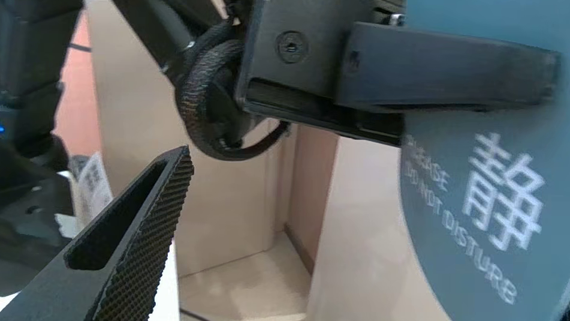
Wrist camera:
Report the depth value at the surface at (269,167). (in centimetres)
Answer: 105.8 centimeters
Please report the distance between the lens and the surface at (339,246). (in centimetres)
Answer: 76.2 centimeters
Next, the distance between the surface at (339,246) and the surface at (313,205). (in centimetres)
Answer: 32.8 centimeters
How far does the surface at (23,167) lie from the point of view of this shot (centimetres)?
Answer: 27.9 centimeters
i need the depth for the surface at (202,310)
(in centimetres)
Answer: 106.2 centimeters
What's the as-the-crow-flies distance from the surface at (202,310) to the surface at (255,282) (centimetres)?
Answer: 16.8 centimeters
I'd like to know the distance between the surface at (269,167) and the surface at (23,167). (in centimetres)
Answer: 79.1 centimeters
